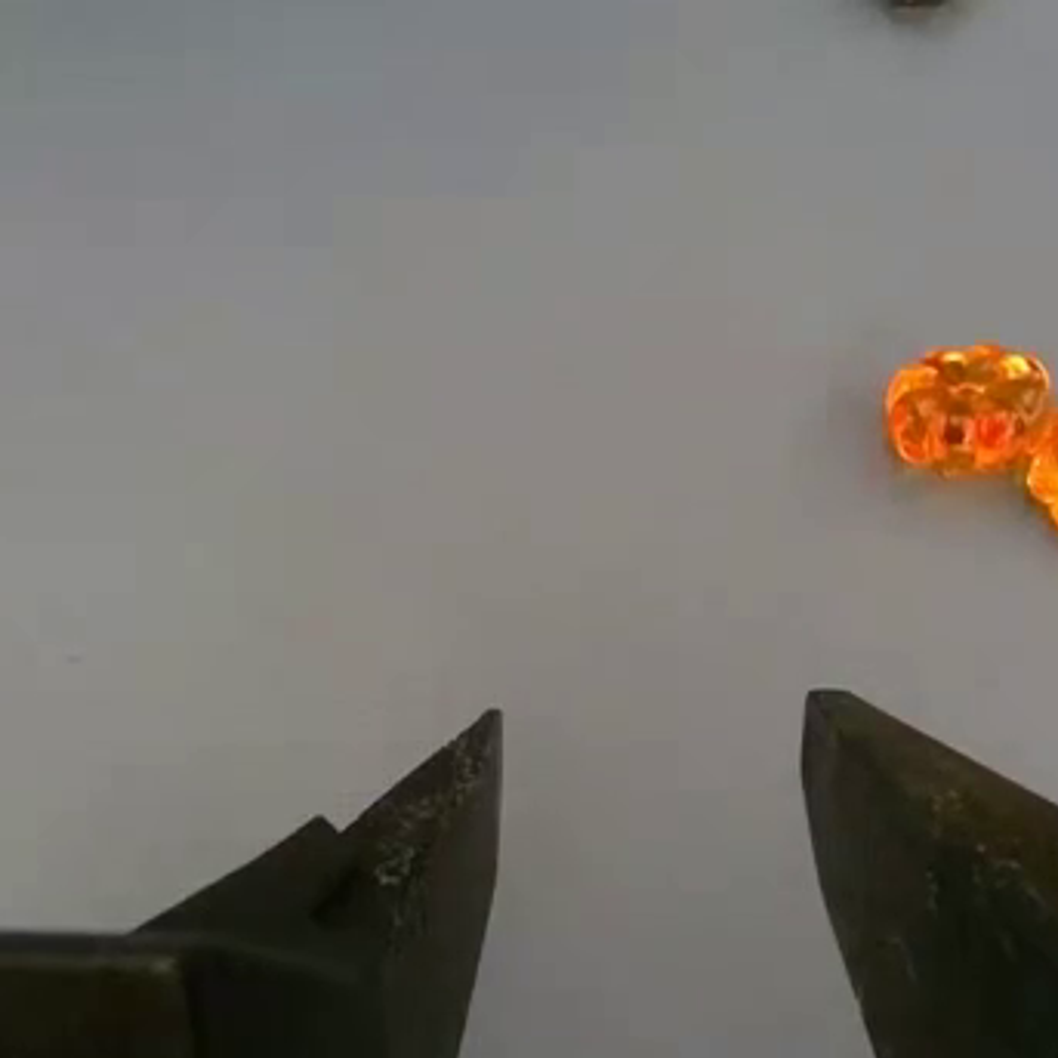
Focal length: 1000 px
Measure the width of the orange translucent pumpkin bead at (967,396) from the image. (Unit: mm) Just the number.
24
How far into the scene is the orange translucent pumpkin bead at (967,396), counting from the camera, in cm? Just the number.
16.0
